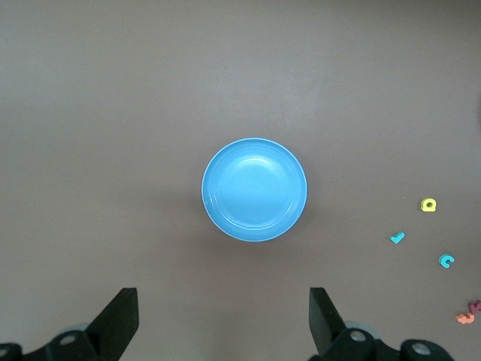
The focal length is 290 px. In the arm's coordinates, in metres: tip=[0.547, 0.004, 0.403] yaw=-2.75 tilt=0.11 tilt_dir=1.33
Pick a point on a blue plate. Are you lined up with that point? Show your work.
Blue plate: at (254, 183)
Where the gripper would land: (250, 179)
Gap right in the picture: about 0.006 m
Gap up in the picture: about -0.008 m
Picture right, in the arm's axes = (cos(yaw), sin(yaw)) = (cos(-2.75), sin(-2.75)) = (-0.924, -0.382)
Picture up, in the arm's axes = (-sin(yaw), cos(yaw)) = (0.382, -0.924)
Move = gap right * picture right + gap up * picture up = 0.006 * (-0.924, -0.382) + (-0.008) * (0.382, -0.924) = (-0.009, 0.005) m
Target = tip + move = (0.547, 0.004) + (-0.009, 0.005) = (0.538, 0.009) m
Distance to move = sqrt((-0.009)^2 + 0.005^2) = 0.010 m
Lined up (within 0.02 m)? 0.010 < 0.02, so yes
